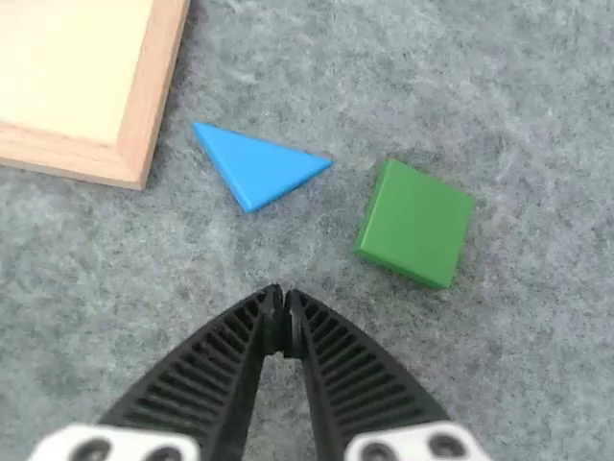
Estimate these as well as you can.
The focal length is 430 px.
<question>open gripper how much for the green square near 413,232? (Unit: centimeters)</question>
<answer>3.6</answer>
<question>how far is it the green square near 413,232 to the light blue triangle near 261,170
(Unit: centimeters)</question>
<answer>5.6</answer>
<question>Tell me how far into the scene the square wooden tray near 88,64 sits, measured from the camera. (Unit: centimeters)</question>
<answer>14.3</answer>
